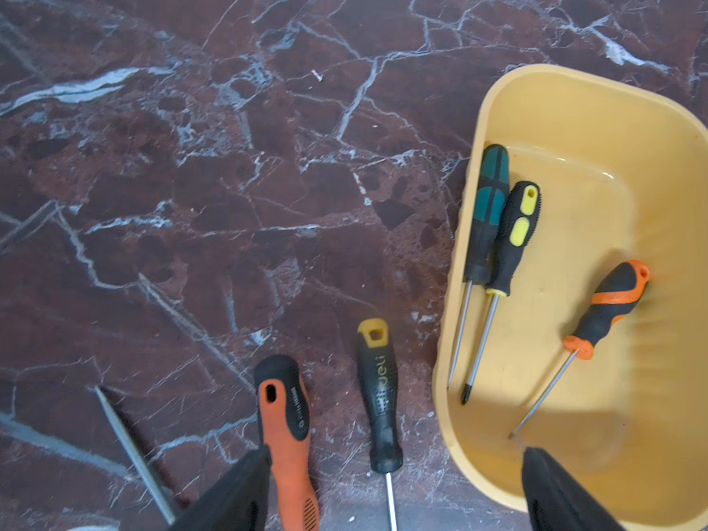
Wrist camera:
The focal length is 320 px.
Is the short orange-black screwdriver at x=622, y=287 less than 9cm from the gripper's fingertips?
No

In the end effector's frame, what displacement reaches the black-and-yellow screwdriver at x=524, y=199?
The black-and-yellow screwdriver at x=524, y=199 is 9.3cm to the right, 3.5cm up and 16.7cm forward.

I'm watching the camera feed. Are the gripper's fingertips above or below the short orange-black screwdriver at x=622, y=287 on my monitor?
In the picture, the gripper's fingertips are below the short orange-black screwdriver at x=622, y=287.

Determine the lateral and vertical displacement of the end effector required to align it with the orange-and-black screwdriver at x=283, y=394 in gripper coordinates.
The sideways and vertical offset from the gripper's axis to the orange-and-black screwdriver at x=283, y=394 is 6.4cm to the left and 4.9cm down.

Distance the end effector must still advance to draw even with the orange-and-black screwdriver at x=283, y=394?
It's 7.6cm.

